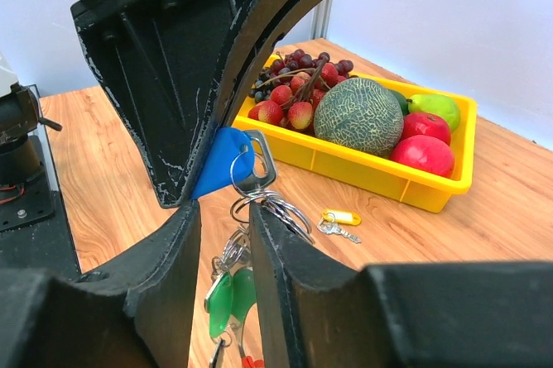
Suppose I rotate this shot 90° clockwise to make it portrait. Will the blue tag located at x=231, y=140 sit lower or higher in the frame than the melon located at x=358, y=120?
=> higher
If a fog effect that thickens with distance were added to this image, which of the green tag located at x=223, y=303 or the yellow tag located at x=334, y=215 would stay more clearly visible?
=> the green tag
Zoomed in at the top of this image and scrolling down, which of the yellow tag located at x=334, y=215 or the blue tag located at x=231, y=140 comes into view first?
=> the blue tag
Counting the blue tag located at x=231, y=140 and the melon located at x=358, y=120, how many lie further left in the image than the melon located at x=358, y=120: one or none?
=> one
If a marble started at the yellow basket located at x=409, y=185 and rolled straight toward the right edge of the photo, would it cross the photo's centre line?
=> no
